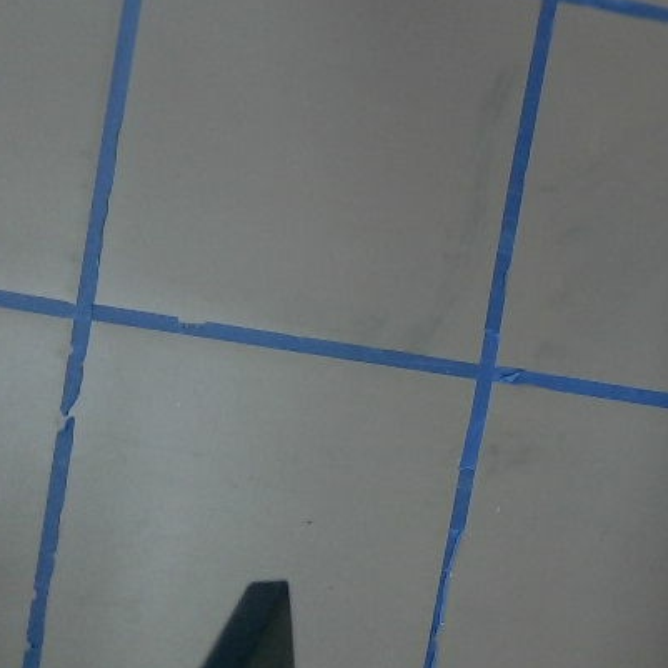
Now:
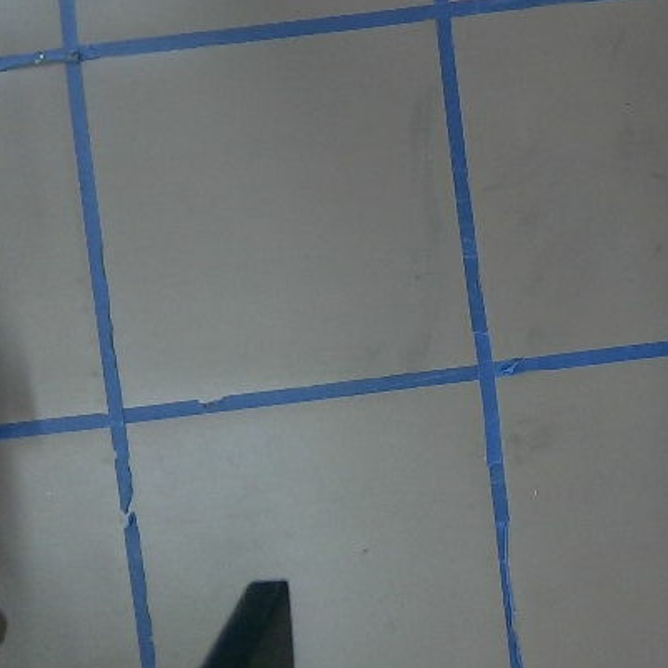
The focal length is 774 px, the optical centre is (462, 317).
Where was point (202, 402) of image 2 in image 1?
[181, 321]
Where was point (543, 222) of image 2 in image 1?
[587, 239]
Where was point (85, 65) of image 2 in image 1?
out of view
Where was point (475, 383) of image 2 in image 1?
[471, 382]
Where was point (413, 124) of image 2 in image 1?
[488, 99]
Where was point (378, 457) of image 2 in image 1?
[351, 429]
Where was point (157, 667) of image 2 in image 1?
[51, 586]
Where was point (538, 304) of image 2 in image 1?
[558, 320]
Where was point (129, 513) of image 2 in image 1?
[67, 417]
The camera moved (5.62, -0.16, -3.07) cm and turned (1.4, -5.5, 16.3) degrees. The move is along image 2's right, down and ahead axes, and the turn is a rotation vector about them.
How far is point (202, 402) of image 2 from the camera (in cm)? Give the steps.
Match in image 1: (181, 321)
Lens distortion: small
With the camera's turn undone = (181, 321) rotated by (-1.4, 5.5, -16.3) degrees = (276, 406)
Parallax in x = 276 - 202 = 74 px
Pixels from centre = 276 - 462 = -186 px
Depth = (focal length · move right - pixels from centre · move ahead) / parallax = (774 · 5.62 - (-186) · (-3.07)) / 74 = (4349.88 - 571.02) / 74 = 3778.86 / 74 = 51.1 cm
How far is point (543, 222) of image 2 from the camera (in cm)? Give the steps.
Match in image 1: (587, 239)
Lens distortion: small
With the camera's turn undone = (587, 239) rotated by (-1.4, 5.5, -16.3) degrees = (638, 213)
Parallax in x = 638 - 543 = 95 px
Pixels from centre = 638 - 462 = 176 px
Depth = (focal length · move right - pixels from centre · move ahead) / parallax = (774 · 5.62 - 176 · (-3.07)) / 95 = (4349.88 - (-540.32)) / 95 = 4890.2 / 95 = 51.5 cm
